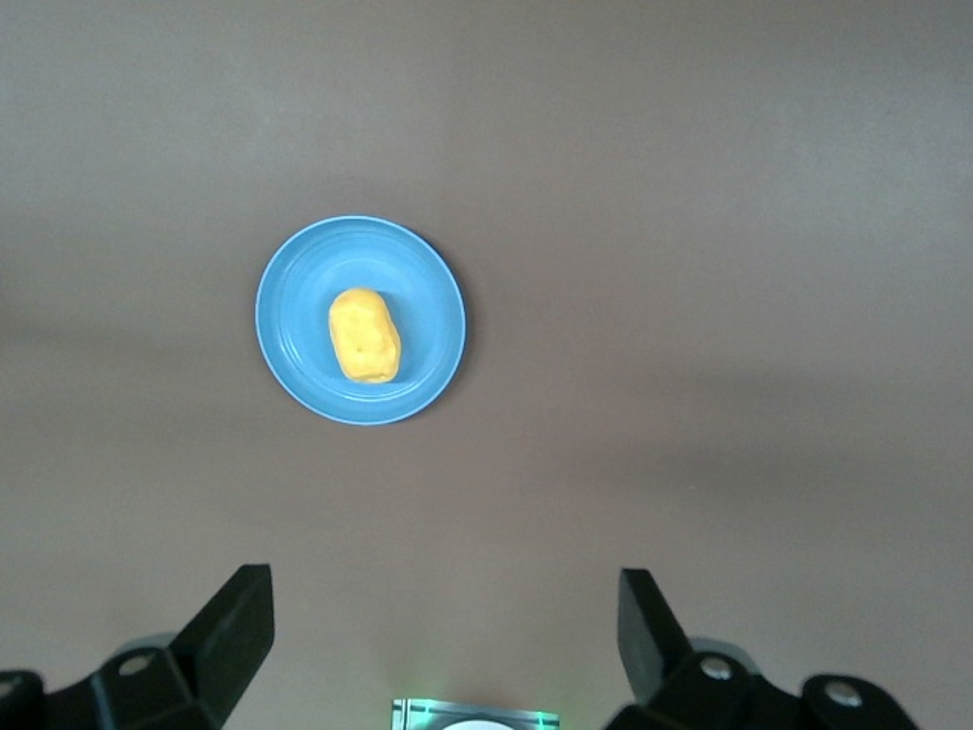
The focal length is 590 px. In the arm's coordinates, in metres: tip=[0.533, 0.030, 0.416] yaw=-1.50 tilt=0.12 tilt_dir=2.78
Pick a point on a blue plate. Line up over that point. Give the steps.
Blue plate: pixel (345, 251)
Where the gripper would land: (495, 333)
Offset right in the image: about -0.140 m
Offset up in the image: about 0.080 m
Image right, in the arm's axes = (cos(yaw), sin(yaw)) = (cos(-1.50), sin(-1.50)) = (0.071, -0.997)
Image up, in the arm's axes = (-sin(yaw), cos(yaw)) = (0.997, 0.071)
Move = offset right * image right + offset up * image up = -0.140 * (0.071, -0.997) + 0.080 * (0.997, 0.071) = (0.070, 0.145) m
Goal = tip + move = (0.533, 0.030) + (0.070, 0.145) = (0.603, 0.175) m
Distance to move = sqrt(0.070^2 + 0.145^2) = 0.161 m
Lined up already (within 0.02 m)? 0.161 >= 0.02, so no
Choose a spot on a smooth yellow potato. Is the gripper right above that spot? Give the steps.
Smooth yellow potato: pixel (367, 341)
Where the gripper would land: (495, 333)
Offset right in the image: about -0.114 m
Offset up in the image: about 0.002 m
Image right, in the arm's axes = (cos(yaw), sin(yaw)) = (cos(-1.50), sin(-1.50)) = (0.071, -0.997)
Image up, in the arm's axes = (-sin(yaw), cos(yaw)) = (0.997, 0.071)
Move = offset right * image right + offset up * image up = -0.114 * (0.071, -0.997) + 0.002 * (0.997, 0.071) = (-0.006, 0.114) m
Goal = tip + move = (0.533, 0.030) + (-0.006, 0.114) = (0.527, 0.144) m
Distance to move = sqrt((-0.006)^2 + 0.114^2) = 0.114 m
Lined up (within 0.02 m)? 0.114 >= 0.02, so no
